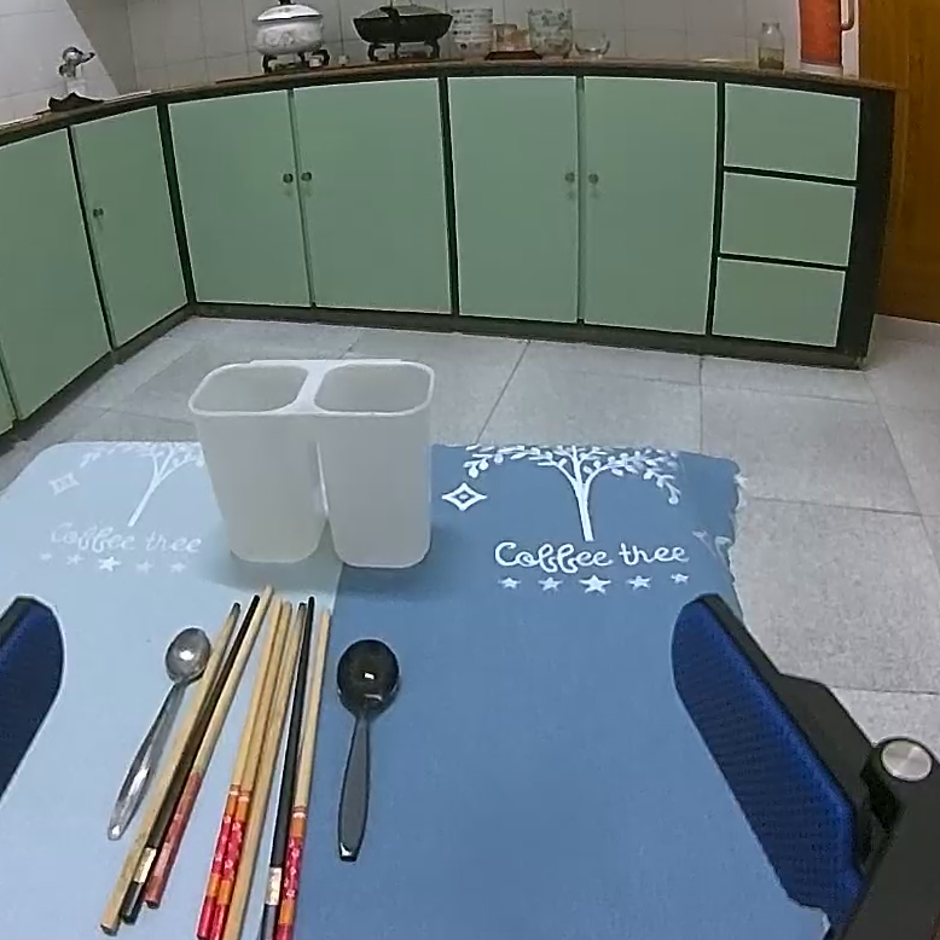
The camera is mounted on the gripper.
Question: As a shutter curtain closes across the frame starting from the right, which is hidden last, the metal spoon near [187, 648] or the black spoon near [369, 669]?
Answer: the metal spoon

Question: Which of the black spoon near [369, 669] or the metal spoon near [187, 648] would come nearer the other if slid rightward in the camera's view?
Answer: the metal spoon

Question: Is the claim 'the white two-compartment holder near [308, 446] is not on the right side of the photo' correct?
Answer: yes

